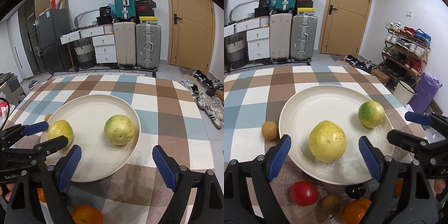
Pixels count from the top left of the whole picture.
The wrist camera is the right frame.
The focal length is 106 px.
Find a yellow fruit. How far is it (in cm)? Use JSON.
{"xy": [327, 141], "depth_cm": 11.1}
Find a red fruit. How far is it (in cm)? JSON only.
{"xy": [304, 193], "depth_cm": 8.4}
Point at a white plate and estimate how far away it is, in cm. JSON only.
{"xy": [310, 110], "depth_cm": 20.2}
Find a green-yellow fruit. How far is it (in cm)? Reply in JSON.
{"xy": [371, 114], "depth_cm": 16.7}
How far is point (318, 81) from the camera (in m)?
0.29
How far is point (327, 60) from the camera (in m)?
1.71
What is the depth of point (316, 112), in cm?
20.3
